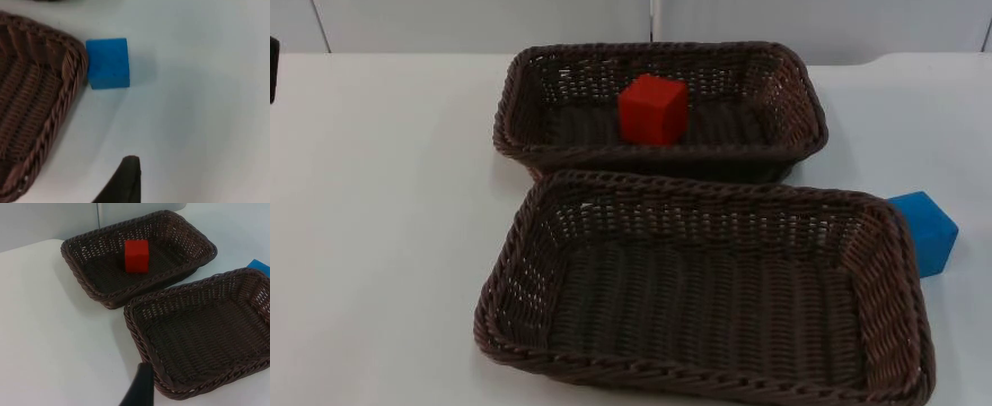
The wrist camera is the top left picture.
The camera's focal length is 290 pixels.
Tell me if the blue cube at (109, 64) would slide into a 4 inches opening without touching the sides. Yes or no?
Yes.
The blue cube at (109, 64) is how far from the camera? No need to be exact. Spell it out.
Fourteen inches.
